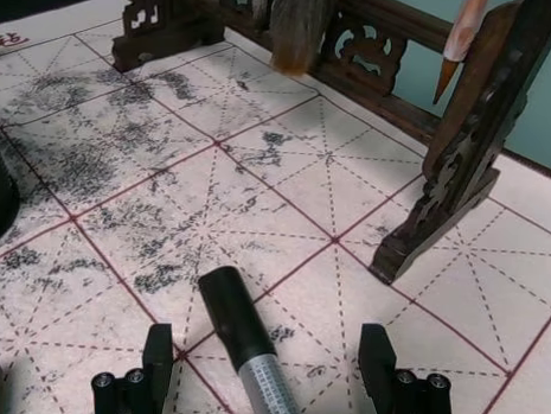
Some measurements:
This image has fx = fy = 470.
Q: Which is at less depth: the spot at (236, 400) or the spot at (307, 244)?
A: The spot at (236, 400).
Q: Which is at less depth: the spot at (332, 357) or the spot at (62, 170)?
A: The spot at (332, 357).
Q: Which is at less depth: the spot at (162, 209) or the barrel at (250, 363)?
A: The barrel at (250, 363).
